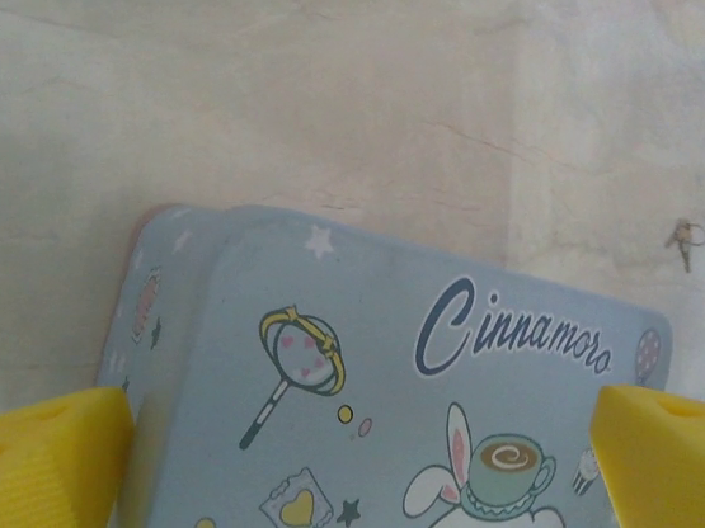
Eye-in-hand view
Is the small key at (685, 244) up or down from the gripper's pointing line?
down
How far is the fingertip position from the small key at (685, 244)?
34.0 centimetres
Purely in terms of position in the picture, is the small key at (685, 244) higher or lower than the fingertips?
higher
